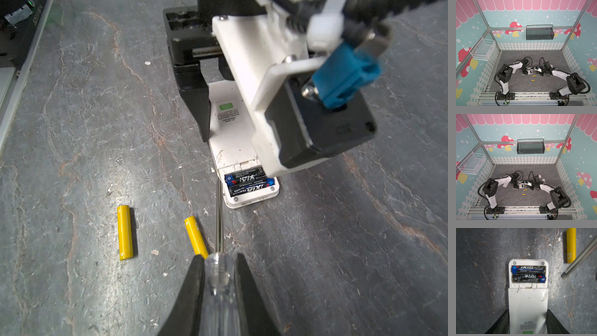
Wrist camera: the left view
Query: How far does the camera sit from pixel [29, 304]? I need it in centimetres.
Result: 15.0
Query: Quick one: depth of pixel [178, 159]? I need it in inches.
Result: 7.9
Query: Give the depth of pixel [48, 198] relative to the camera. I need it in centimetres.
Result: 18.0
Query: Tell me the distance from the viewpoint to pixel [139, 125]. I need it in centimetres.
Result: 21.4
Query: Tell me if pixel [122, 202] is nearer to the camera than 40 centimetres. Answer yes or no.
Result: Yes
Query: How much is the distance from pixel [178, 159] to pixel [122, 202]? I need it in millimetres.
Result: 67
